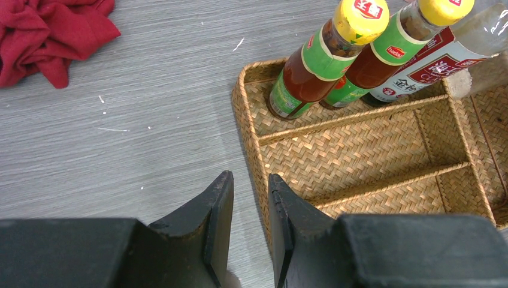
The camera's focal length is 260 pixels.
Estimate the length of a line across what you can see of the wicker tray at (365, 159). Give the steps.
Actual span ≈ 26.1 cm
Edge pixels: (247, 153), (464, 133)
Apparent span = √((464 - 247)² + (153 - 133)²) = 218 px
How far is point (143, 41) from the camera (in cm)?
32.9
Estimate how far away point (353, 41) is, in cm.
16.5
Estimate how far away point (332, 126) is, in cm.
33.0
